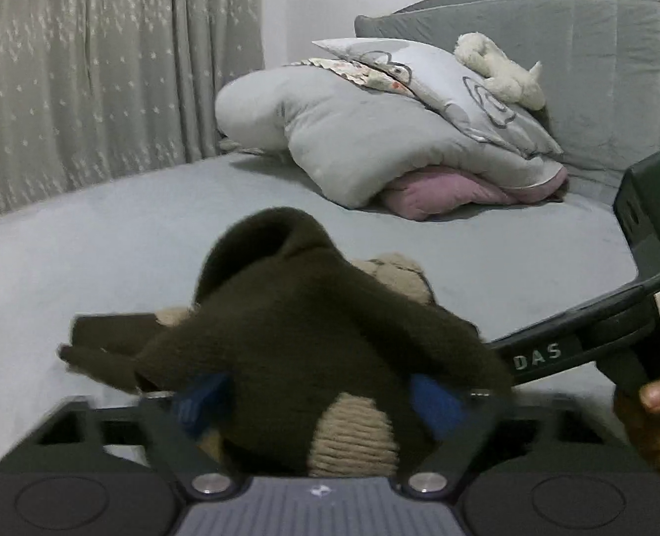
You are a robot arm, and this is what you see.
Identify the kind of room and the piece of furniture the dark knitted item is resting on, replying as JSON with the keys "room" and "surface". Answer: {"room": "bedroom", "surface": "bed"}
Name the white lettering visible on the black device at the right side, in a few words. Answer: The letters "DAS"
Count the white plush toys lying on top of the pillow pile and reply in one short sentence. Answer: There is one white plush toy on the pillow pile.
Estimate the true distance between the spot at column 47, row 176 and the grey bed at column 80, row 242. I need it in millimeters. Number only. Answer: 1706
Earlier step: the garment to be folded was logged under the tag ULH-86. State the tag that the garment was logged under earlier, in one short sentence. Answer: The garment was logged under the tag ULH-86.
